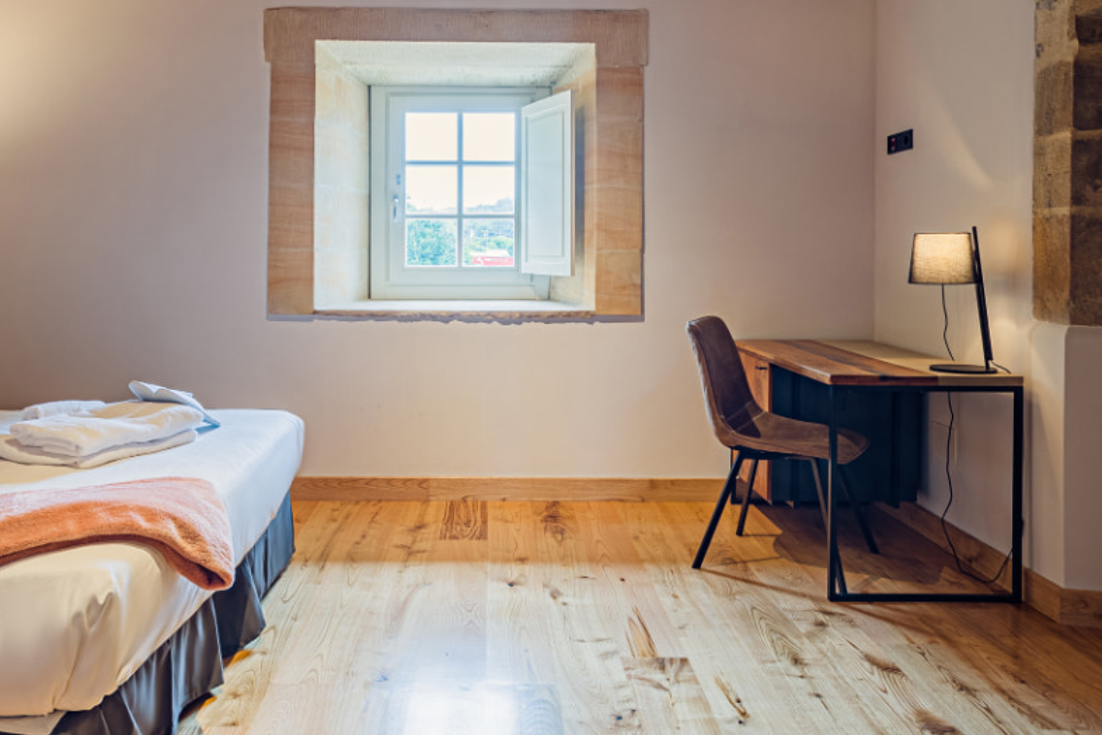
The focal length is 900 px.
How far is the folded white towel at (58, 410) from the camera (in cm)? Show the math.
Edge pixels: (20, 412), (106, 403)
Actual span ≈ 28.5 cm
Span in pixels = √((106 − 20)² + (412 − 403)²) = 86 px
Distance = focal length × actual span / span in pixels = 900 × 28.5 / 86 = 298.3 cm
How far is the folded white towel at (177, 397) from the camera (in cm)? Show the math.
Edge pixels: (133, 380), (219, 425)
Actual span ≈ 32.2 cm
Span in pixels = √((219 − 133)² + (425 − 380)²) = 97 px
Distance = focal length × actual span / span in pixels = 900 × 32.2 / 97 = 298.8 cm
